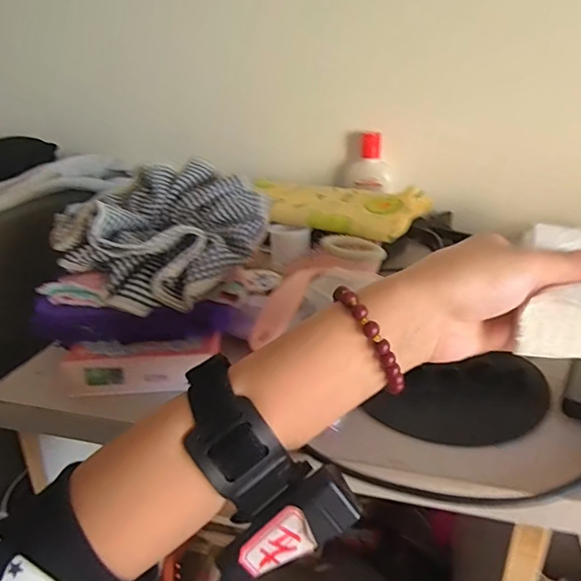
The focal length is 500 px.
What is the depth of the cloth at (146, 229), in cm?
37.5
